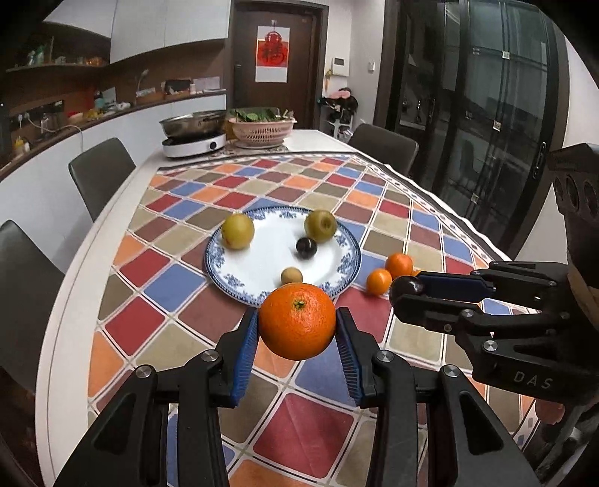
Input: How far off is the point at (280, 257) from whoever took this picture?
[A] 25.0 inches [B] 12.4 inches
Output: [B]
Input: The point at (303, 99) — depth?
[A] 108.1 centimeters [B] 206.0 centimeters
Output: [B]
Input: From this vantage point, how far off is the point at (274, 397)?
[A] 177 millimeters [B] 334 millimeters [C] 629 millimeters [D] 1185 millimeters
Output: [A]
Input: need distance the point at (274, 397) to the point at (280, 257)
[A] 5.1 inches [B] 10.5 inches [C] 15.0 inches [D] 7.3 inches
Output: [D]
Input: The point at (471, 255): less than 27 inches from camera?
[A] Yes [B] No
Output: [A]
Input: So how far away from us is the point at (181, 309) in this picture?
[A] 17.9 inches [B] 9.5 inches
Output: [B]
